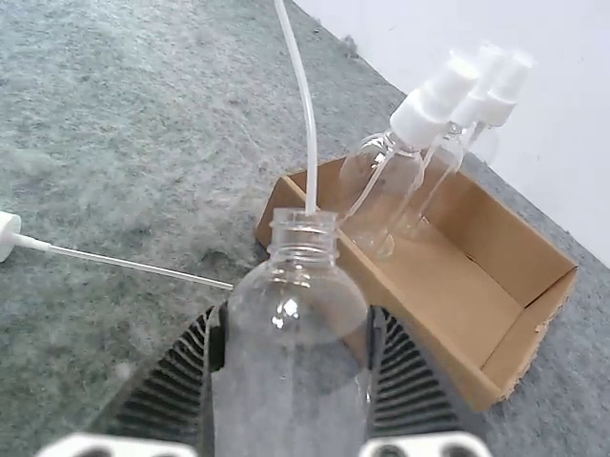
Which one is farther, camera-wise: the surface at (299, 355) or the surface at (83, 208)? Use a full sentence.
Of the surface at (299, 355) and the surface at (83, 208), the one sitting further away is the surface at (83, 208).

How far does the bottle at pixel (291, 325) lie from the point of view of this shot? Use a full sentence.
From the look of it, the bottle at pixel (291, 325) is 0.12m from the camera.

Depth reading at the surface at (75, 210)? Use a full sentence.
The scene depth at the surface at (75, 210) is 0.24m.

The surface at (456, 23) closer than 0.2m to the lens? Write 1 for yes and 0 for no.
0

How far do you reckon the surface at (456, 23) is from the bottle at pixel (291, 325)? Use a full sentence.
The straight-line distance between the surface at (456, 23) and the bottle at pixel (291, 325) is 0.43m.

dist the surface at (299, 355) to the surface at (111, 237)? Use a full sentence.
The distance separating the surface at (299, 355) and the surface at (111, 237) is roughly 0.16m.

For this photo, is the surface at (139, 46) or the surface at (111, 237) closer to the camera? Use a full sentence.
Comparing the surface at (139, 46) and the surface at (111, 237), the smaller distance from the camera belongs to the surface at (111, 237).

